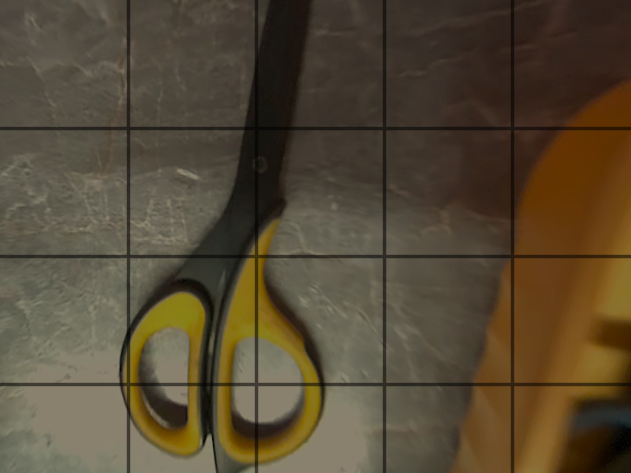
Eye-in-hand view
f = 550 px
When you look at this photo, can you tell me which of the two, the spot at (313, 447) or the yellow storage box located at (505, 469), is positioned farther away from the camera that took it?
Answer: The spot at (313, 447).
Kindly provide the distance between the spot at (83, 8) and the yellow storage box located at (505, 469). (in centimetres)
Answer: About 16.6 centimeters.
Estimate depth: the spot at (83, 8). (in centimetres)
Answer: About 16.6 centimeters.
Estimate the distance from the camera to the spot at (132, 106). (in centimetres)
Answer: About 17.2 centimeters.
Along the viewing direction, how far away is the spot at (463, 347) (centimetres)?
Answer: About 19.1 centimeters.
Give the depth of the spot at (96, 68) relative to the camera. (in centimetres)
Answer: About 16.9 centimeters.
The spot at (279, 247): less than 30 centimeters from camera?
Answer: Yes.
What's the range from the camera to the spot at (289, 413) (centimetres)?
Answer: About 19.0 centimeters.
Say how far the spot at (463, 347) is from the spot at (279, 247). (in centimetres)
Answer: About 6.6 centimeters.
